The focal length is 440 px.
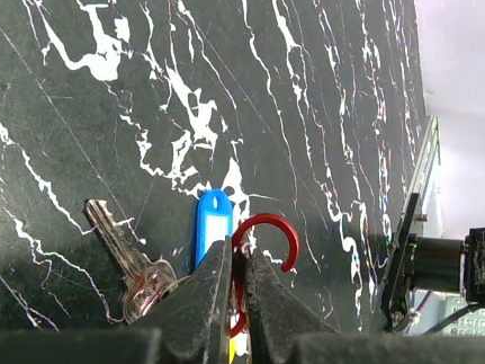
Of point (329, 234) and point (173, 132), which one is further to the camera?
point (329, 234)

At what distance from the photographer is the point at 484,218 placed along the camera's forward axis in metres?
0.77

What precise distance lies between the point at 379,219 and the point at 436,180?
1.219 ft

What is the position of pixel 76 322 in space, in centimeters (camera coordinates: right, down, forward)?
(-4.8, 4.1, 12.6)

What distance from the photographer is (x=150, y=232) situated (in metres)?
0.15

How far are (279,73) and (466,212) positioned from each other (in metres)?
0.67

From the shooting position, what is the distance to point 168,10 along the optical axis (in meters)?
0.16

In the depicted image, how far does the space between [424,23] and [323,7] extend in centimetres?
38.8

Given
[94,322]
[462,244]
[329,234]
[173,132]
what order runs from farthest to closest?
[462,244]
[329,234]
[173,132]
[94,322]

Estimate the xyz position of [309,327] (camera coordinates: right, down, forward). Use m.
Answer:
(0.012, 0.026, 0.079)

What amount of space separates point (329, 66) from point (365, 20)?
109 millimetres

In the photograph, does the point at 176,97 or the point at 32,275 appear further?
the point at 176,97

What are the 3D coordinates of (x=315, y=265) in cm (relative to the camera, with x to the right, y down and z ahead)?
(4.7, 5.4, 28.5)

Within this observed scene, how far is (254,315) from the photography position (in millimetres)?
85

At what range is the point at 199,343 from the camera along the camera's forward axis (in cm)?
6.9

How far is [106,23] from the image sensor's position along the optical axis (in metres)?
0.14

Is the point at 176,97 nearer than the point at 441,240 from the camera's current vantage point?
Yes

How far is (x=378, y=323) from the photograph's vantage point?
0.43m

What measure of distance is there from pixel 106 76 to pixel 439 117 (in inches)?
26.04

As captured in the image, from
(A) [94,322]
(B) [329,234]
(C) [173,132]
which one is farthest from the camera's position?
(B) [329,234]

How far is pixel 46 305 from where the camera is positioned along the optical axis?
0.12 m

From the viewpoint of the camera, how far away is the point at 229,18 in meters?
0.20

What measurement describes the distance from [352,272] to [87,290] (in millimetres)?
265
